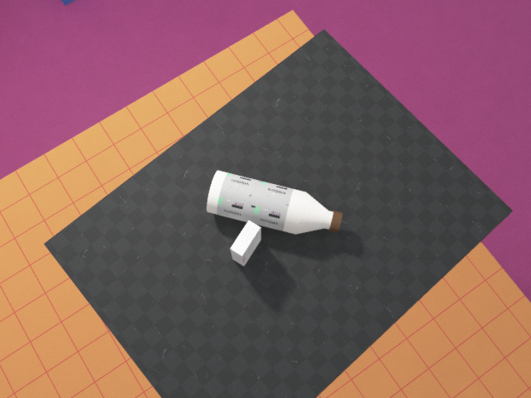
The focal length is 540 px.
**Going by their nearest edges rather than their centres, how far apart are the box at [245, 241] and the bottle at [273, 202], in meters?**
0.008

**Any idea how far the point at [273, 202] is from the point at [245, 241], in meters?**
0.071

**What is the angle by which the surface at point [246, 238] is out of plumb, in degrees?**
90

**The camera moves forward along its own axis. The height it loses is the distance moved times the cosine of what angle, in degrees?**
17

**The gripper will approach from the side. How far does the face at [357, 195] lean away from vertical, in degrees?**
90

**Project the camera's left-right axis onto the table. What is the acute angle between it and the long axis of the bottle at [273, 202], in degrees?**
14

